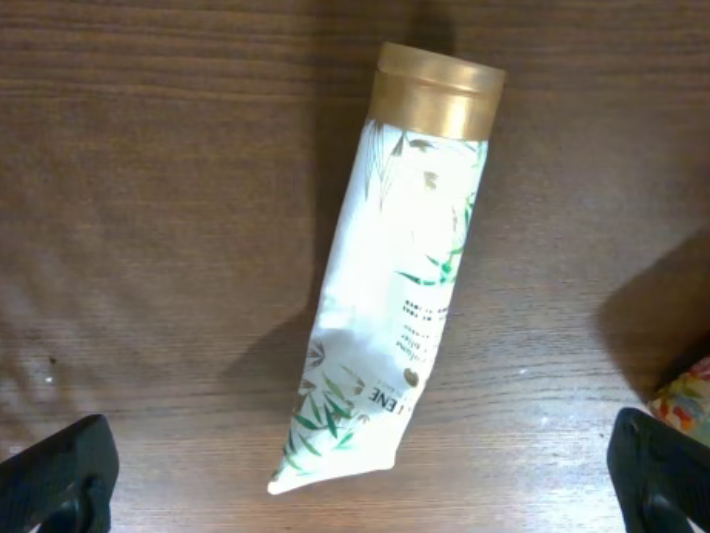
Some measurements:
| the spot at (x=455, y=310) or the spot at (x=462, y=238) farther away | The spot at (x=455, y=310) |
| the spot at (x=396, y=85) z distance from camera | 6.8 inches |
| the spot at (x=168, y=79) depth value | 8.2 inches |
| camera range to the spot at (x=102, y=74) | 8.2 inches |
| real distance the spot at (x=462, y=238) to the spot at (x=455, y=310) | 2.6 inches |
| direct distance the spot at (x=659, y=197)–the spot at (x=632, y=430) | 7.3 inches |
